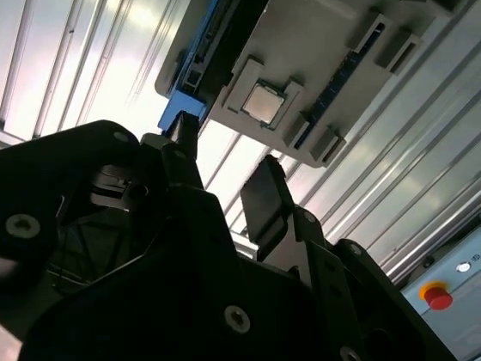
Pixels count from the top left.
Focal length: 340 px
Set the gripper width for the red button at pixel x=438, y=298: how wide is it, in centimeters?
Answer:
2.7 cm, roughly.
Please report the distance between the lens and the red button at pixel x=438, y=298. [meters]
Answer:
It's about 0.423 m away.
